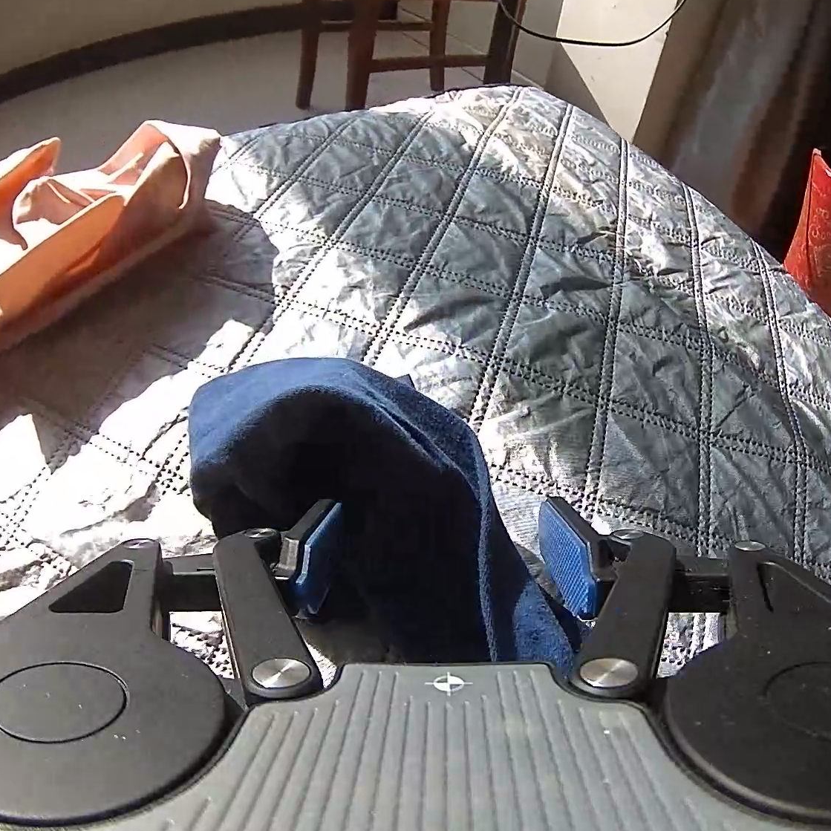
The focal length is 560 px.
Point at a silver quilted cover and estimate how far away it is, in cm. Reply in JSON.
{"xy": [633, 363], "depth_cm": 24.6}
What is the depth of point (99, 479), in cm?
17.6
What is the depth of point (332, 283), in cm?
25.6
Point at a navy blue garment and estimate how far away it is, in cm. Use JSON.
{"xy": [290, 434], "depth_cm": 15.1}
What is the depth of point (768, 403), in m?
0.238
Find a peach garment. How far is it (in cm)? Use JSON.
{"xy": [5, 249], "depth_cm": 20.5}
